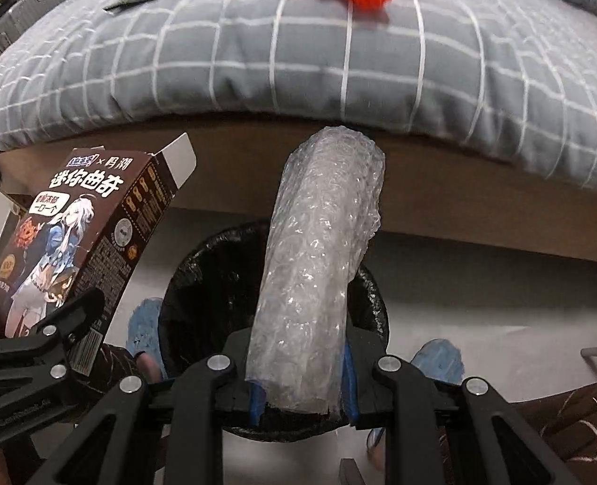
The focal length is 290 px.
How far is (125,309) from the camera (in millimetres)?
605

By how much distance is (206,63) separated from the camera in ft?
0.561

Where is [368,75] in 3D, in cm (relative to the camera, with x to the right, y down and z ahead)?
(4.4, -10.7, 16.0)

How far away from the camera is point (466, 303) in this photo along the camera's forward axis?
557 mm

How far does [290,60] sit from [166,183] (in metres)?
0.118

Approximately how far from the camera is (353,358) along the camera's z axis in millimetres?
84

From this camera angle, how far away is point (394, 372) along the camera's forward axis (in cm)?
7.3

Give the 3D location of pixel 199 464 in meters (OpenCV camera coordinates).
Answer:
(-0.021, 0.046, 0.044)

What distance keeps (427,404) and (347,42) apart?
19.4 centimetres

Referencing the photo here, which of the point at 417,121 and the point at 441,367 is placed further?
the point at 441,367

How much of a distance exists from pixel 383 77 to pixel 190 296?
0.340 m

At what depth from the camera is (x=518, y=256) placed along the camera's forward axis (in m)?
0.586

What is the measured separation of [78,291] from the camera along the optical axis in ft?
0.382

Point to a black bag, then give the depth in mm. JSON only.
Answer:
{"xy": [187, 289], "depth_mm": 360}

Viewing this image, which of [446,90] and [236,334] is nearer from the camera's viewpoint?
[236,334]

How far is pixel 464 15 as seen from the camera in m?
0.145

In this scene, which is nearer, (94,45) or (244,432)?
(94,45)

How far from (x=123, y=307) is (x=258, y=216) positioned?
1.558 feet
